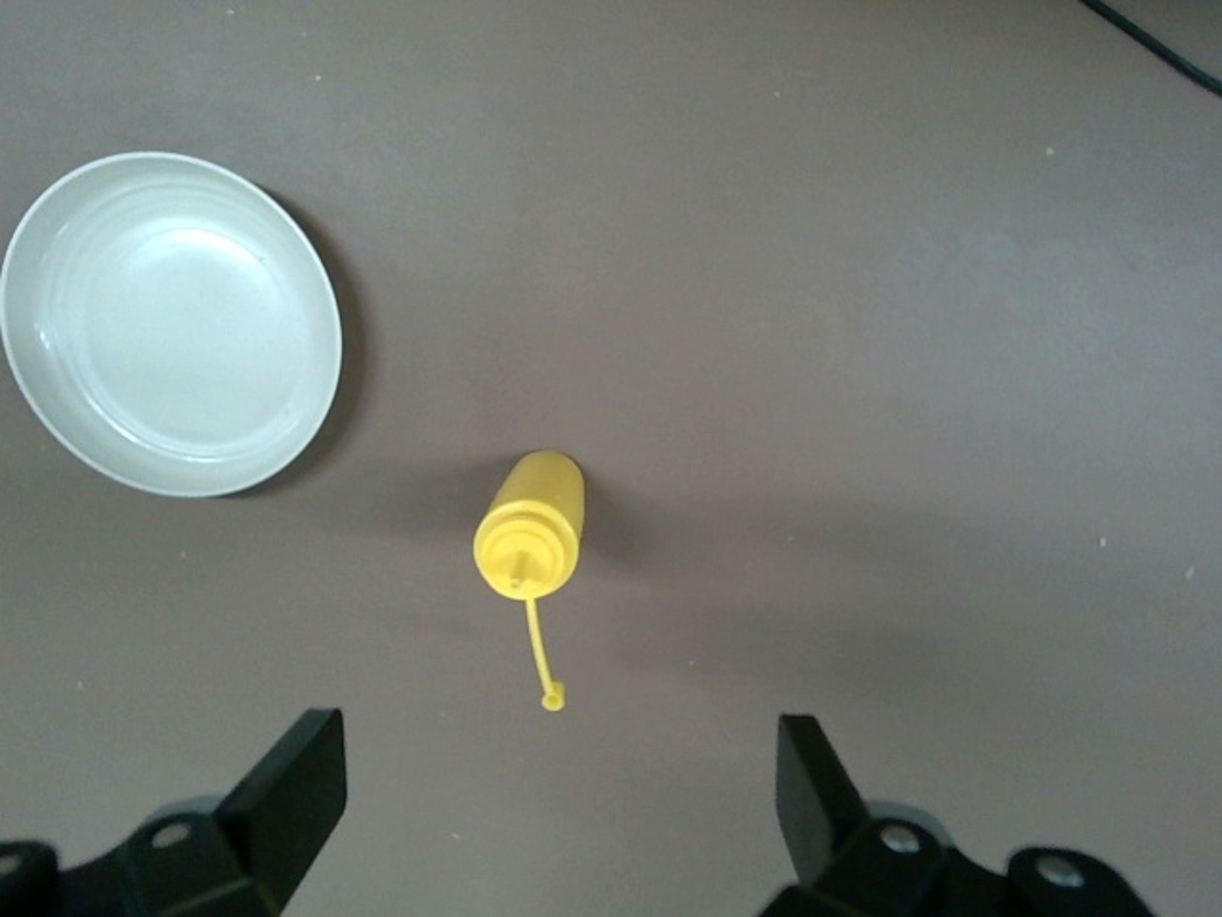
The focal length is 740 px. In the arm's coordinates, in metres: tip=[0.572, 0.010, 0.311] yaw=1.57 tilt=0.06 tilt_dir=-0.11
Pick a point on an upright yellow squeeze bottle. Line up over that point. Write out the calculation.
Upright yellow squeeze bottle: pixel (529, 526)
Going straight down, the gripper lands at: (596, 470)
Gap right in the image ~ -0.027 m
Gap up in the image ~ 0.001 m
Image right, in the arm's axes = (cos(yaw), sin(yaw)) = (cos(1.57), sin(1.57)) = (0.001, 1.000)
Image up, in the arm's axes = (-sin(yaw), cos(yaw)) = (-1.000, 0.001)
Move = gap right * image right + gap up * image up = -0.027 * (0.001, 1.000) + 0.001 * (-1.000, 0.001) = (-0.001, -0.027) m
Goal = tip + move = (0.572, 0.010) + (-0.001, -0.027) = (0.571, -0.017) m
Distance to move = sqrt((-0.001)**2 + (-0.027)**2) = 0.027 m
Lined up already (within 0.02 m)? 0.027 >= 0.02, so no
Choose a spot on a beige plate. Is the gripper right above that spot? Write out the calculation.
Beige plate: pixel (168, 321)
Going straight down, the gripper lands at: (596, 470)
Gap right in the image ~ -0.259 m
Gap up in the image ~ 0.098 m
Image right, in the arm's axes = (cos(yaw), sin(yaw)) = (cos(1.57), sin(1.57)) = (0.001, 1.000)
Image up, in the arm's axes = (-sin(yaw), cos(yaw)) = (-1.000, 0.001)
Move = gap right * image right + gap up * image up = -0.259 * (0.001, 1.000) + 0.098 * (-1.000, 0.001) = (-0.098, -0.259) m
Goal = tip + move = (0.572, 0.010) + (-0.098, -0.259) = (0.474, -0.249) m
Distance to move = sqrt((-0.098)**2 + (-0.259)**2) = 0.277 m
Lined up (within 0.02 m)? 0.277 >= 0.02, so no
